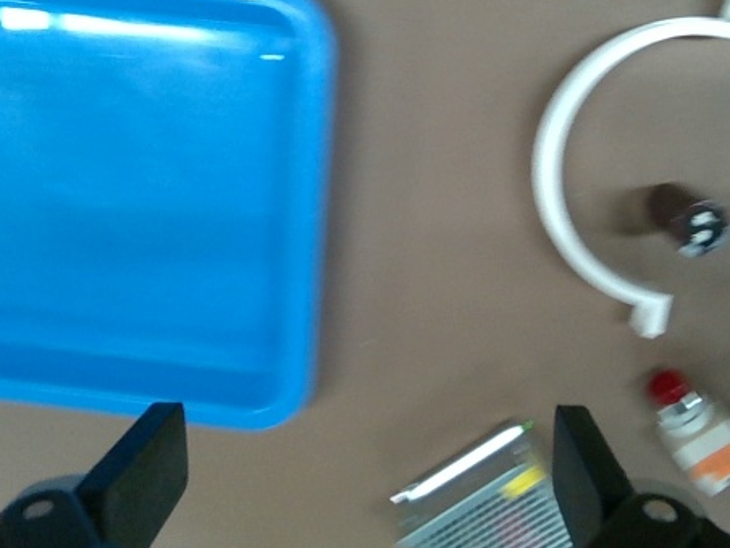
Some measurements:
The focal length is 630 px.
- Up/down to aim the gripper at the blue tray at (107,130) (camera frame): up
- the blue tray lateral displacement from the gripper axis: left by 0.170 m
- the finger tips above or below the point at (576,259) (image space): below
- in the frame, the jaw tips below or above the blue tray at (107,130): below
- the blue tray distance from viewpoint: 0.372 m
